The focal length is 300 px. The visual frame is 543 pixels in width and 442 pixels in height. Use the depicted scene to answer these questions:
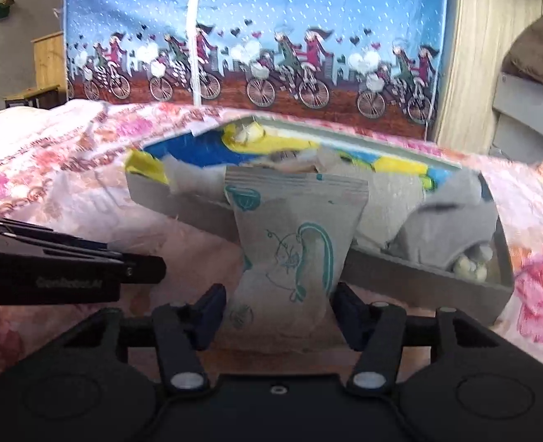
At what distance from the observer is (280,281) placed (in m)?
0.128

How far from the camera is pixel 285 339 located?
0.125 m

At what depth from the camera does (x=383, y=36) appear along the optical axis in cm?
77.9

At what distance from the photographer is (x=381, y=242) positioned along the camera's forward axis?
0.184 metres

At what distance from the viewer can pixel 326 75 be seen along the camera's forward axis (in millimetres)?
870

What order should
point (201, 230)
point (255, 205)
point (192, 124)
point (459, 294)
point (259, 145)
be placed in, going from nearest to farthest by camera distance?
point (255, 205)
point (459, 294)
point (201, 230)
point (259, 145)
point (192, 124)

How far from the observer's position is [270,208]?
0.130 metres

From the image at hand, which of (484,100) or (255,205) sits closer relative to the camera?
(255,205)

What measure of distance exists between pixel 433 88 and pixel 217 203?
950 millimetres

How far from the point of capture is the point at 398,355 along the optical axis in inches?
2.53

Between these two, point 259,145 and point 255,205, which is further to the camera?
point 259,145

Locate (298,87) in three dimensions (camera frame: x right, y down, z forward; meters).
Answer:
(0.083, -0.422, 0.904)

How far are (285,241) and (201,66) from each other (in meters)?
0.963

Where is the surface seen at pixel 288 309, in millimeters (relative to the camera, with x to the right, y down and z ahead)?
(7, 37, 125)

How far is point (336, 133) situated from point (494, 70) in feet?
2.696

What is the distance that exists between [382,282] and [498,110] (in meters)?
0.980

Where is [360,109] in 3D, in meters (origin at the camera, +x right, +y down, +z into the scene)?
(0.284, -0.359, 0.918)

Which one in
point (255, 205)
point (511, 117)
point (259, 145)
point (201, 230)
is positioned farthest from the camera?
point (511, 117)

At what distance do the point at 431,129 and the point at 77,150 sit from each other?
102.4 centimetres

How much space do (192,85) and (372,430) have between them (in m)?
1.078

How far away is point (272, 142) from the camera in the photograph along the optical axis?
1.392 ft

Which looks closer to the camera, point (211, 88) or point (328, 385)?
point (328, 385)

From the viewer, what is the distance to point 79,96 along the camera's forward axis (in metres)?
1.053
